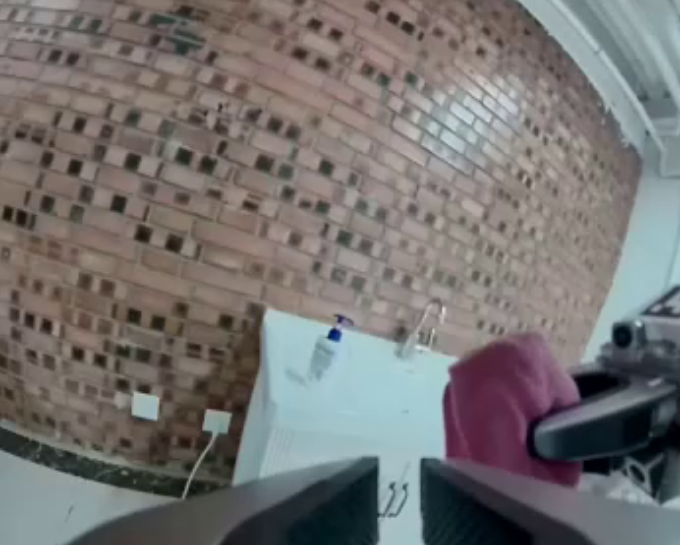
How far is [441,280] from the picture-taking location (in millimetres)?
1089

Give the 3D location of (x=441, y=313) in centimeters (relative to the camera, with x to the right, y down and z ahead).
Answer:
(39.3, 15.6, 109.9)

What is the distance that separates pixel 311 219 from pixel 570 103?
146.1cm

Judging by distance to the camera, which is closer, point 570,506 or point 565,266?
point 570,506

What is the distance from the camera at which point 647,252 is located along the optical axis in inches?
52.33

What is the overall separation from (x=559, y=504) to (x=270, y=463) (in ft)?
1.865

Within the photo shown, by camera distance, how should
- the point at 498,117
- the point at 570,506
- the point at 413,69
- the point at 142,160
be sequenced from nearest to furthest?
1. the point at 570,506
2. the point at 142,160
3. the point at 413,69
4. the point at 498,117

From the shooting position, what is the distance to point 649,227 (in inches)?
53.37

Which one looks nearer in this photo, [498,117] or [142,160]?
[142,160]

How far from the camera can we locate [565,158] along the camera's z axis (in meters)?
1.204

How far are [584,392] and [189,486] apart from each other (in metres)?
1.295

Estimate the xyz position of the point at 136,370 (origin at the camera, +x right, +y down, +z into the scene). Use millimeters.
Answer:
(-660, 286, 849)

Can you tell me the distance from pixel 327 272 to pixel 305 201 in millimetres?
231

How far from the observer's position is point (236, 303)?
2.985 feet

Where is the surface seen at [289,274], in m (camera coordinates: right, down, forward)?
(-0.157, 0.005, 0.941)

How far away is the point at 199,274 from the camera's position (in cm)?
87.3

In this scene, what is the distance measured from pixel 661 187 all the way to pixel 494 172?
5.218 feet

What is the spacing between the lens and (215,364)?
911mm

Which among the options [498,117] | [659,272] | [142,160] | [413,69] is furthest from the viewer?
[659,272]

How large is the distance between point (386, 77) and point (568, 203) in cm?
109.4

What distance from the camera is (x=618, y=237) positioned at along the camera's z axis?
4.712ft

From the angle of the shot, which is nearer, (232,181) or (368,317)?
(232,181)

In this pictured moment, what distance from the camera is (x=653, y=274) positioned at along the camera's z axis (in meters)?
1.266
